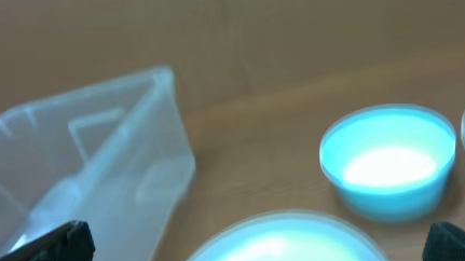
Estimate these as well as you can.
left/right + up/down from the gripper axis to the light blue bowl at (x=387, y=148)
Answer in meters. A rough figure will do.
right by 0.15 meters / down by 0.12 meters
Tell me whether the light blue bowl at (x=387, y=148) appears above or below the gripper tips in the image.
above
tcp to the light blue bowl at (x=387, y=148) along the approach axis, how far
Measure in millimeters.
263 millimeters
